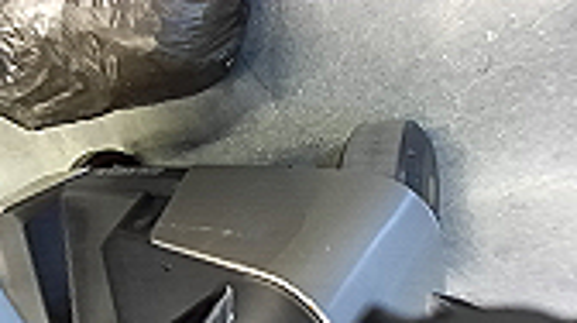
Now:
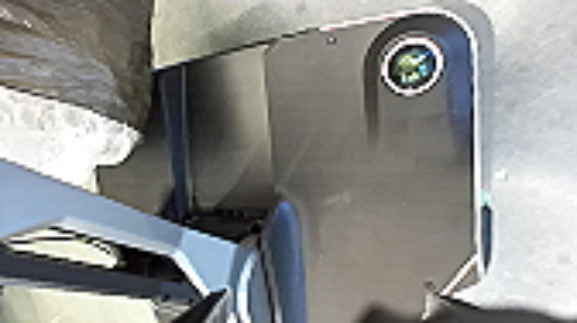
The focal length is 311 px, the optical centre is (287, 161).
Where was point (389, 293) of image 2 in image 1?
out of view
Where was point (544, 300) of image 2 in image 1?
out of view
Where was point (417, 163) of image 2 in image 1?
out of view
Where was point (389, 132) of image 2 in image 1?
out of view
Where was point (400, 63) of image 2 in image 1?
out of view
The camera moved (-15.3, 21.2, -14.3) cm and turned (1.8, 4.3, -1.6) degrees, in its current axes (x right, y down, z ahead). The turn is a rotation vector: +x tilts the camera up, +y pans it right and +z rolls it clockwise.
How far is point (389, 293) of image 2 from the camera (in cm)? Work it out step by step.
Same point in image 1: out of view, so can't triangulate
Depth by eye ≈ 35.1 cm
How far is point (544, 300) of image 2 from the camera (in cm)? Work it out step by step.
Same point in image 1: out of view, so can't triangulate
Depth by eye ≈ 55.7 cm
